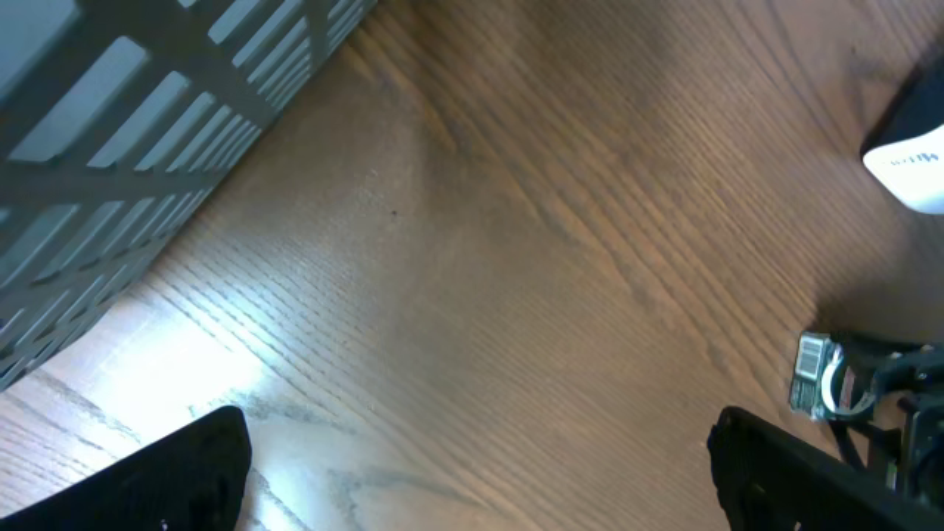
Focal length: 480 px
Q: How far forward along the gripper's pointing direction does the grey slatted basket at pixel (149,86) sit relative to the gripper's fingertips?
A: 4.8cm.
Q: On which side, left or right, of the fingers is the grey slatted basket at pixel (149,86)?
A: Left.
